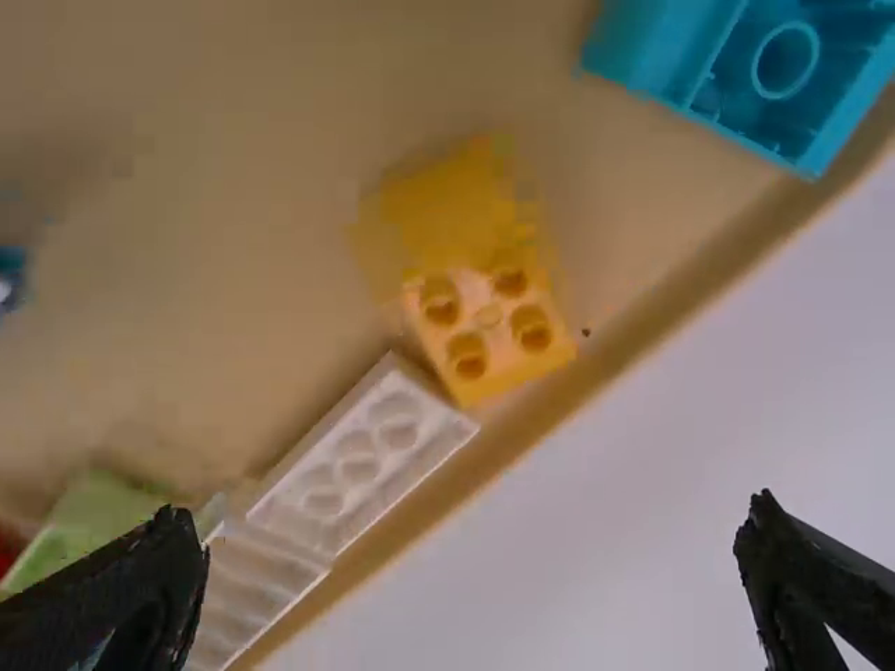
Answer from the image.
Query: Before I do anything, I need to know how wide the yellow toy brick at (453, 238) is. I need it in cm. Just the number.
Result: 3.3
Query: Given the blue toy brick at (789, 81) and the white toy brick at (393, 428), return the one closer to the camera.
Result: blue toy brick
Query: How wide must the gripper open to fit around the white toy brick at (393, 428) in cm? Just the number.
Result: 3.2
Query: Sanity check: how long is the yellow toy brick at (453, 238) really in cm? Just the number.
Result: 5.4
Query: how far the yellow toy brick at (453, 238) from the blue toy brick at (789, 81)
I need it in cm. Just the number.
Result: 6.9
